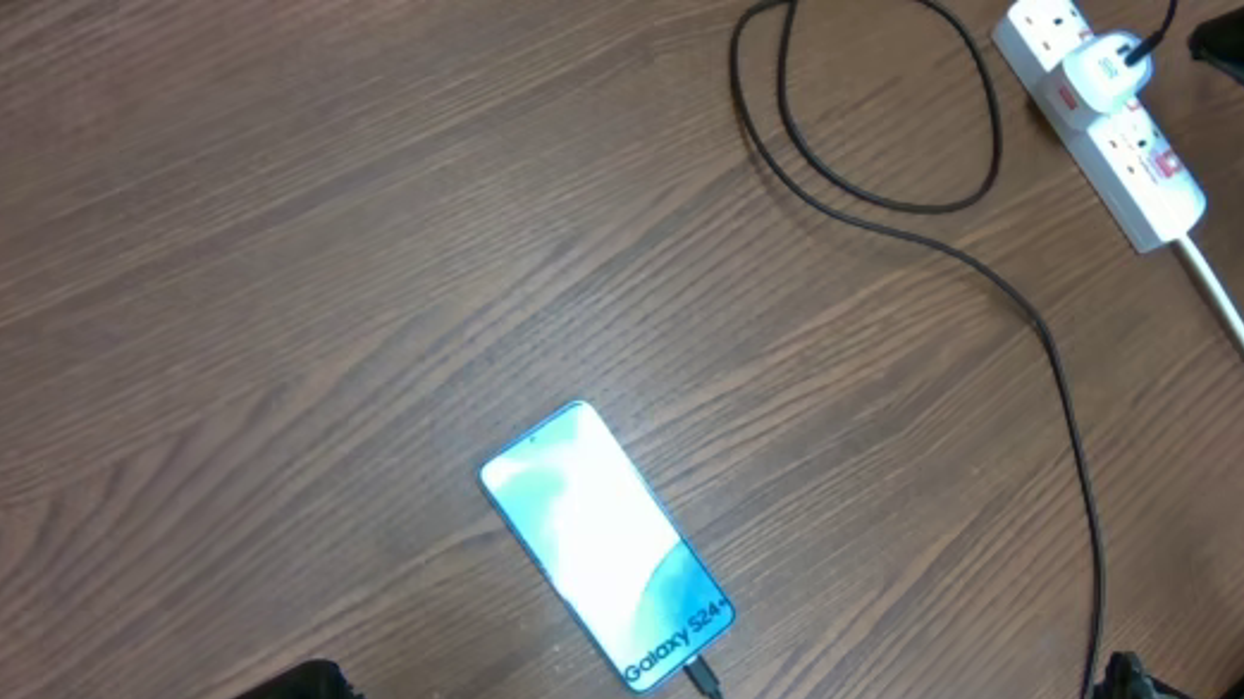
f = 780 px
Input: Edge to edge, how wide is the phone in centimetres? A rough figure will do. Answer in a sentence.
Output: The true width of the phone is 7 centimetres.
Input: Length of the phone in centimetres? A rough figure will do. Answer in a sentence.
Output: At its longest, the phone measures roughly 16 centimetres.
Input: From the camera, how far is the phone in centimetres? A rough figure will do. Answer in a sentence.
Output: Measured from the camera, the phone is 44 centimetres away.
